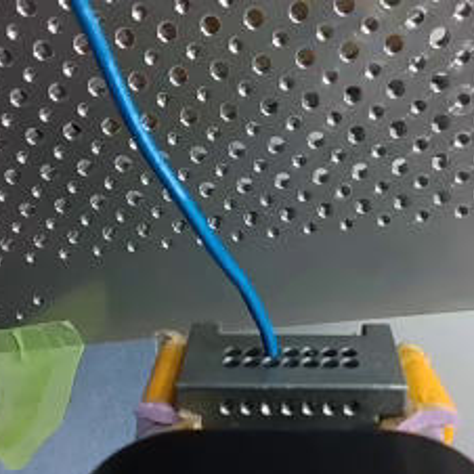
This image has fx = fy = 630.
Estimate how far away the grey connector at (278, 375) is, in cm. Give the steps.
Actual span ≈ 4.0 cm
Edges: (179, 375), (403, 375)
Span in pixels = 403 − 179 = 224 px
Depth = focal length × actual span ÷ span in pixels = 630 × 4.0 ÷ 224 = 11.2 cm
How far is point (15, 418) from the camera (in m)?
0.390
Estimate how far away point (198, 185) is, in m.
0.332
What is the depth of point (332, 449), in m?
0.085
